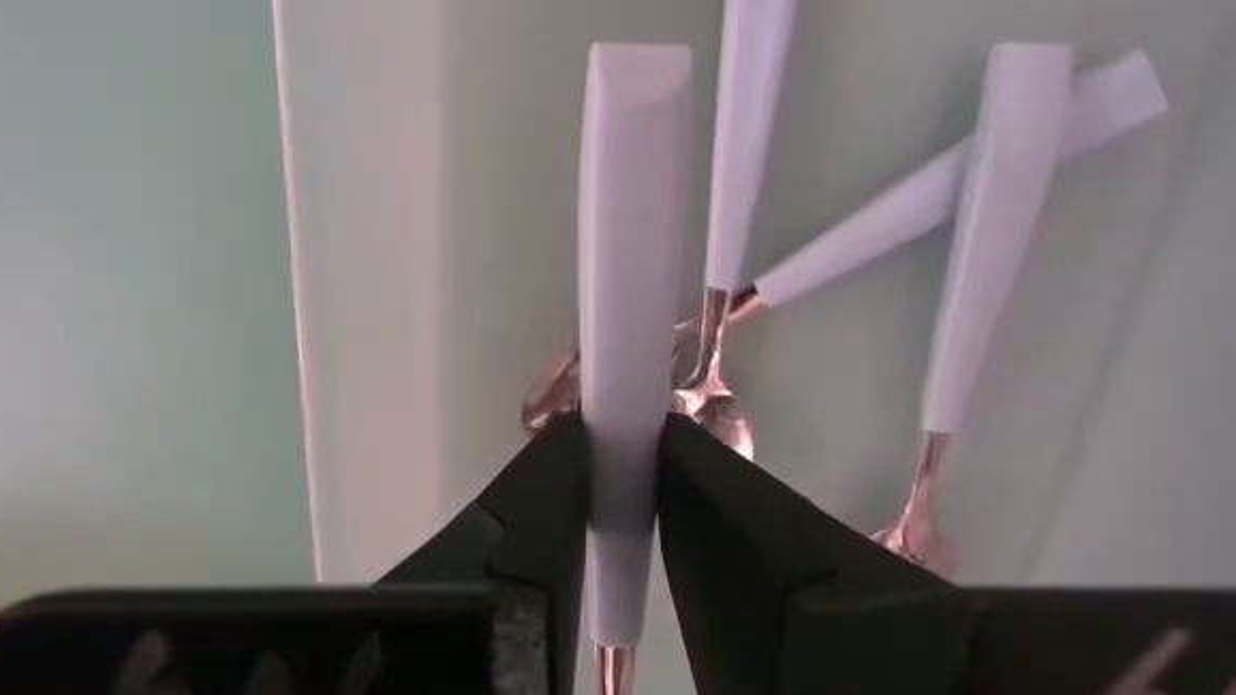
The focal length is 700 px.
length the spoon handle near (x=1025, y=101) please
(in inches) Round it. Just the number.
4

